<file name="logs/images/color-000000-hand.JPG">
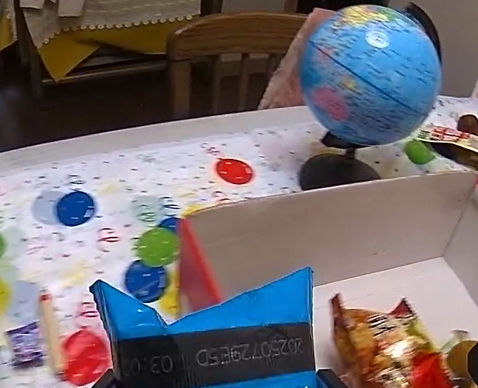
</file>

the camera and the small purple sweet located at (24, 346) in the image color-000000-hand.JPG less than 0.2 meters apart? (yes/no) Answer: no
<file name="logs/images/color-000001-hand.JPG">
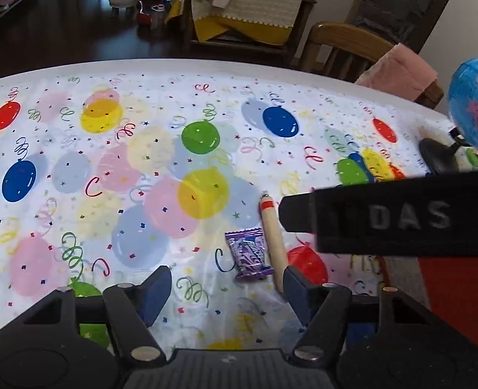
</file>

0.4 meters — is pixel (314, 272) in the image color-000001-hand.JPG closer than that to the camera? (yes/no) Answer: yes
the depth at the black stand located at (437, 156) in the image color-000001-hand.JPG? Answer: Relative to the camera, the black stand located at (437, 156) in the image color-000001-hand.JPG sits at a depth of 0.350 meters.
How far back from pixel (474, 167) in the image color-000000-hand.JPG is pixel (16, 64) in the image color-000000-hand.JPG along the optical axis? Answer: The difference in camera distance, pixel (16, 64) in the image color-000000-hand.JPG minus pixel (474, 167) in the image color-000000-hand.JPG, is 1.574 meters.
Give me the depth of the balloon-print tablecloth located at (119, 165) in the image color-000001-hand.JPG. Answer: The range from the camera to the balloon-print tablecloth located at (119, 165) in the image color-000001-hand.JPG is 0.226 meters.
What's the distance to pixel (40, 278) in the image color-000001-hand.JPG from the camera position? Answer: Seen from the camera, pixel (40, 278) in the image color-000001-hand.JPG lies at a depth of 0.156 meters.
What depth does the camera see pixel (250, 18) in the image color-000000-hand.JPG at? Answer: Pixel (250, 18) in the image color-000000-hand.JPG sits 0.904 meters from the camera.
